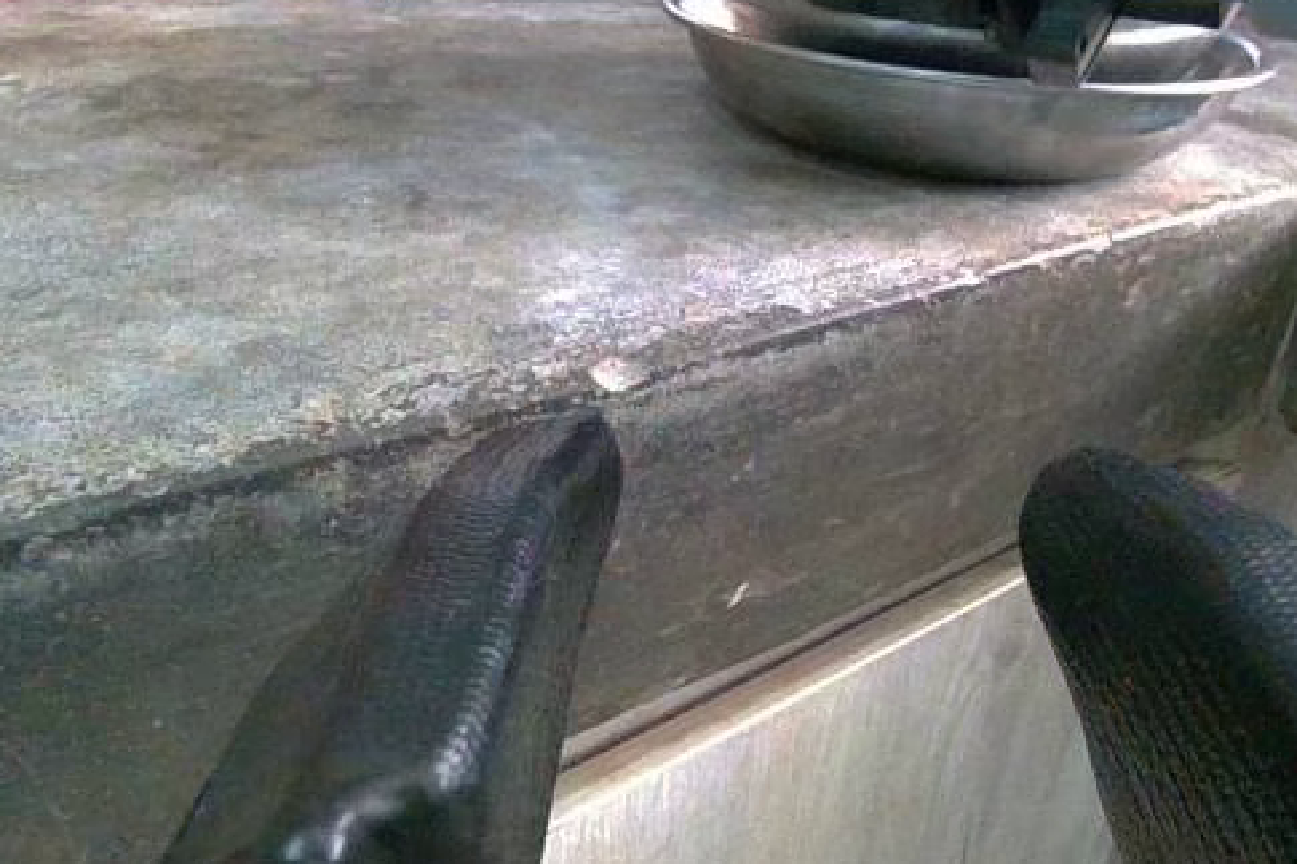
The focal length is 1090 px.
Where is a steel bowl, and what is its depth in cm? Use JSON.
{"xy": [913, 97], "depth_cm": 23.9}
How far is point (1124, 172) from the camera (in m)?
0.280
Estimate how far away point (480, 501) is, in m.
0.080
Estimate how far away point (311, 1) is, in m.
0.410
